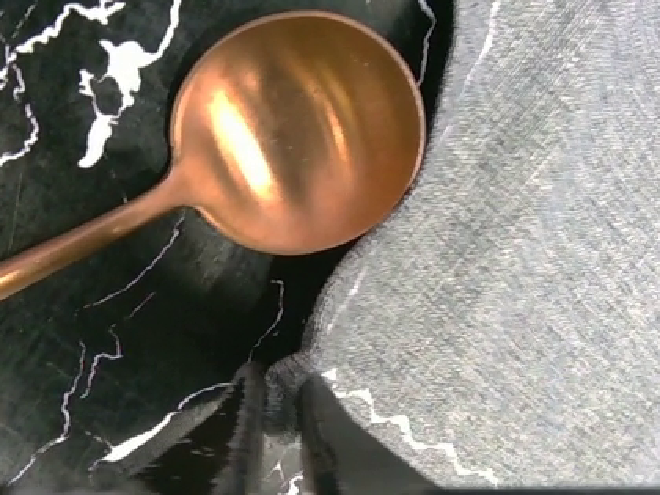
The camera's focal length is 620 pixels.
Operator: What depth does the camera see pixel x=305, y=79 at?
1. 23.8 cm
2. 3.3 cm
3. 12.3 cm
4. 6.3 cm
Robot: 3
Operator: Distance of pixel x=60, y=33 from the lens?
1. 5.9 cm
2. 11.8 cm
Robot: 2
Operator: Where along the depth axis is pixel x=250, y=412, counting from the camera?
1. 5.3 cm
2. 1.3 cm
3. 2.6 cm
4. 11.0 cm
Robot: 4
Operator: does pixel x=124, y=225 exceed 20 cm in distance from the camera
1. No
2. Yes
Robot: 1
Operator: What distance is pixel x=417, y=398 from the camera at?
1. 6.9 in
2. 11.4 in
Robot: 1
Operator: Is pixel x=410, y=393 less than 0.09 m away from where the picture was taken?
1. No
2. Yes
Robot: 1
